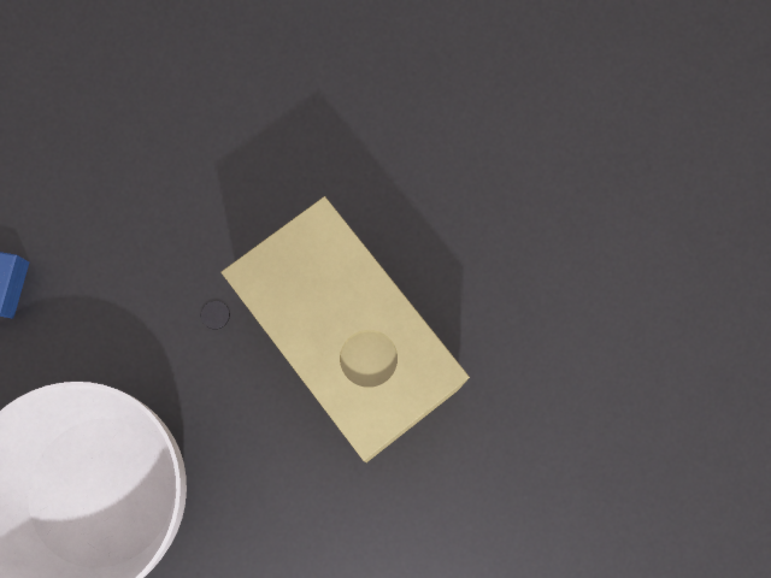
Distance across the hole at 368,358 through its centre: 34 mm
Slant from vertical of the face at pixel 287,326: 90 degrees
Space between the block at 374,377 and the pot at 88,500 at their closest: 83 mm
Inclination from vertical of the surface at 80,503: 90 degrees
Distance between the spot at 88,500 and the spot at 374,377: 212 mm
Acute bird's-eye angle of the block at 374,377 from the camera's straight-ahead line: 38 degrees
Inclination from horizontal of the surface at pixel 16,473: 65 degrees
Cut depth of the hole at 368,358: 8 mm
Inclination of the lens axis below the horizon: 77 degrees
